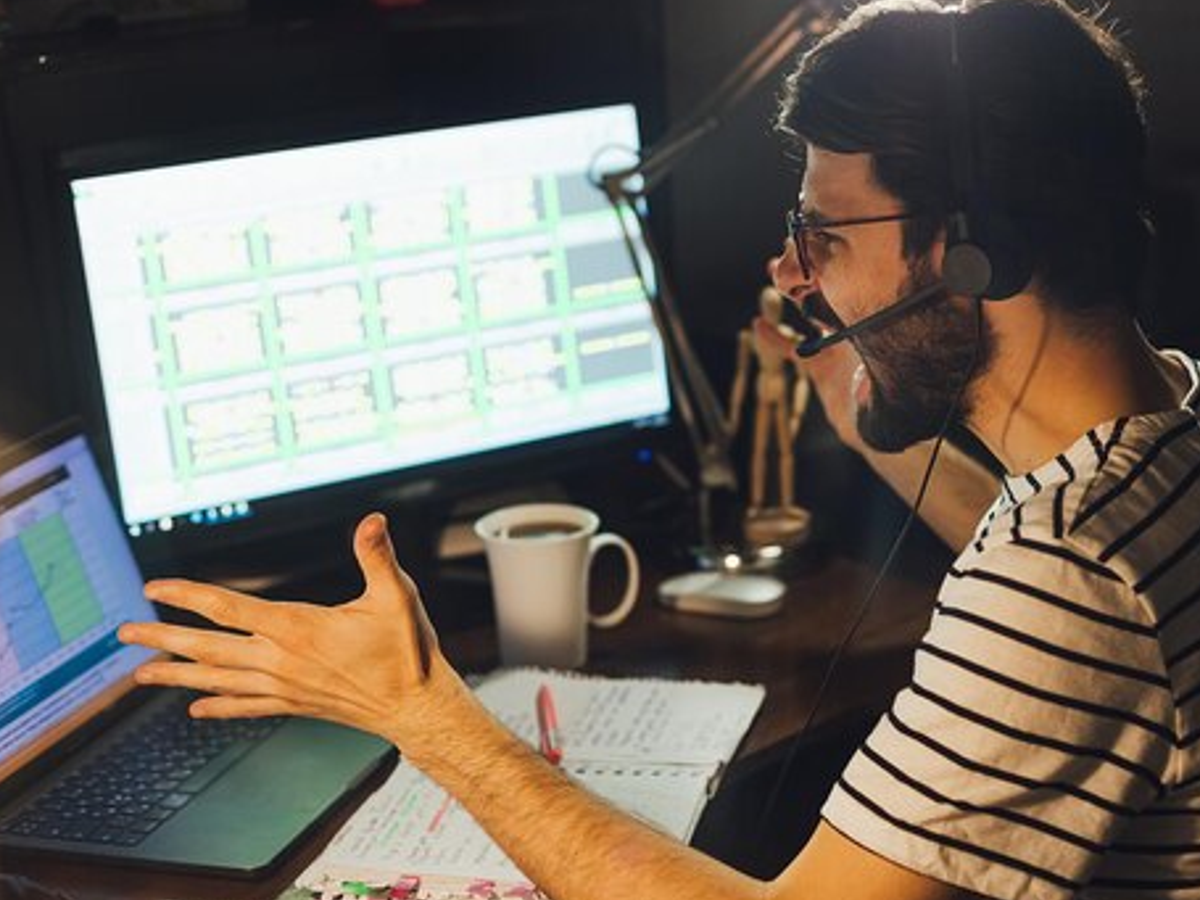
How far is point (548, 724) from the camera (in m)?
1.50
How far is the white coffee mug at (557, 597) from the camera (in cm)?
165.6
